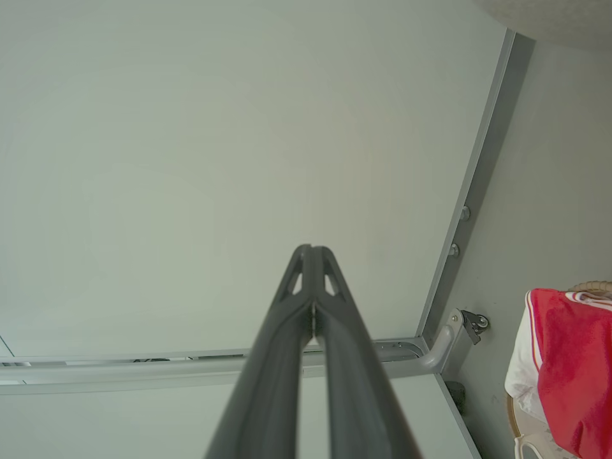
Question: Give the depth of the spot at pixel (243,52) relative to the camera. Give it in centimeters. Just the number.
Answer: 53.9

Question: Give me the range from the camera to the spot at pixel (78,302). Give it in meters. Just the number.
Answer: 0.759

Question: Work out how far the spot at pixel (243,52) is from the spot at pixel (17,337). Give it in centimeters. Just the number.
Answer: 92.6

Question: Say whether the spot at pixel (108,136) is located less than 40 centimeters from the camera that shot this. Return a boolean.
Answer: False

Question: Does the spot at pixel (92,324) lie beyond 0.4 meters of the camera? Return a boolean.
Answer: True

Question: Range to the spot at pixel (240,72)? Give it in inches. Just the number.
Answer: 21.8

